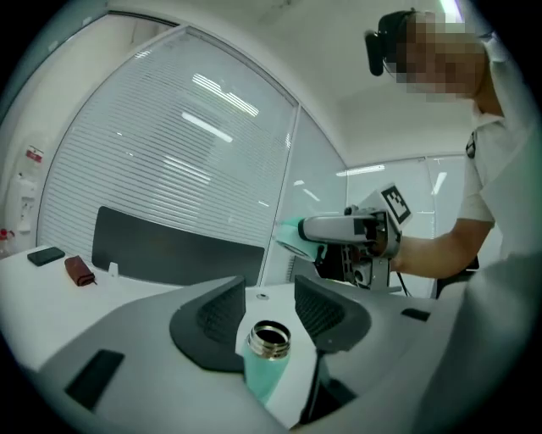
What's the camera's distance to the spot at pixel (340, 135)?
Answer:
66.6 inches
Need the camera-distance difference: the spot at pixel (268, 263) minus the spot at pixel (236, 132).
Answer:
5.2 inches
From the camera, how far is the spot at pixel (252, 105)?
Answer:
28.1 inches
